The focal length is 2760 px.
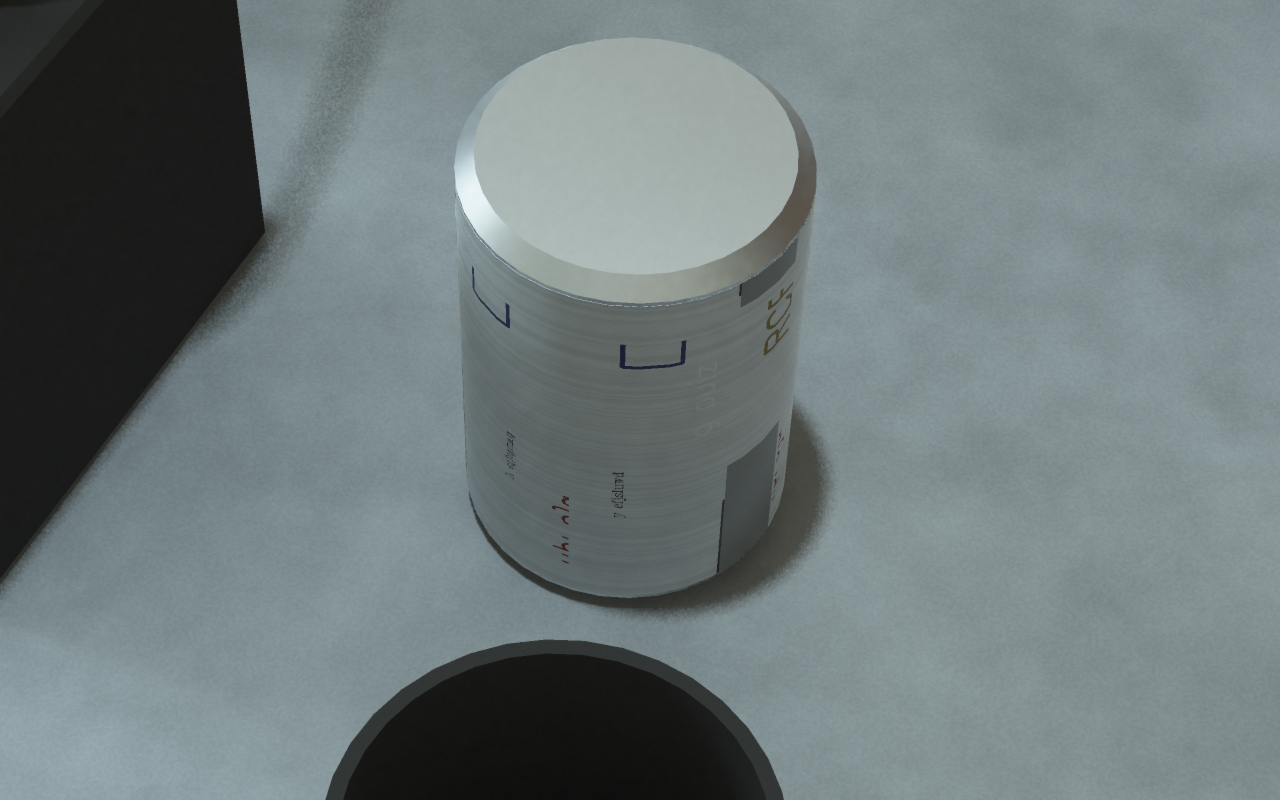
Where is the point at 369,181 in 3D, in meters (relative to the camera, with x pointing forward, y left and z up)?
(0.703, 0.069, 0.056)

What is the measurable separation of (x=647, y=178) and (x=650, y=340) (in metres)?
0.033

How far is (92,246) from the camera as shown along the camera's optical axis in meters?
0.605

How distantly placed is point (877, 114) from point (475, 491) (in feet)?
0.549

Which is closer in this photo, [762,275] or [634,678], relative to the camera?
[634,678]

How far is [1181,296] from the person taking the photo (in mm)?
685

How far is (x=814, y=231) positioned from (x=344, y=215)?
0.388ft

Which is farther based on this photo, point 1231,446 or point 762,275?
point 1231,446

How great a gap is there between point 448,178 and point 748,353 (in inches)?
6.38

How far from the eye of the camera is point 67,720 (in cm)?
60.1

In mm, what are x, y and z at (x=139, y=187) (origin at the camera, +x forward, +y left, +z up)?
(616, 112, 47)

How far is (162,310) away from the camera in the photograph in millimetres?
650

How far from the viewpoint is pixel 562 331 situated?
0.552 m

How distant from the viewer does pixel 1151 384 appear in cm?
66.8

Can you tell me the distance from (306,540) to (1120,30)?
26.8cm

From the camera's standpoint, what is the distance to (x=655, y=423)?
0.571 m

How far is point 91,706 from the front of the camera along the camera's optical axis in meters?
0.604

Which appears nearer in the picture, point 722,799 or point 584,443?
point 722,799

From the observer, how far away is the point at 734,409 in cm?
57.8

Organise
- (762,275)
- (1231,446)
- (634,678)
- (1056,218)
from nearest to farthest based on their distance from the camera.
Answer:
(634,678) < (762,275) < (1231,446) < (1056,218)

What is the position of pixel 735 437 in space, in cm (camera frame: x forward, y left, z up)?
(58.6, -2.0, -0.8)

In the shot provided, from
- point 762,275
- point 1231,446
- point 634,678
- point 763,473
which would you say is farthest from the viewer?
point 1231,446
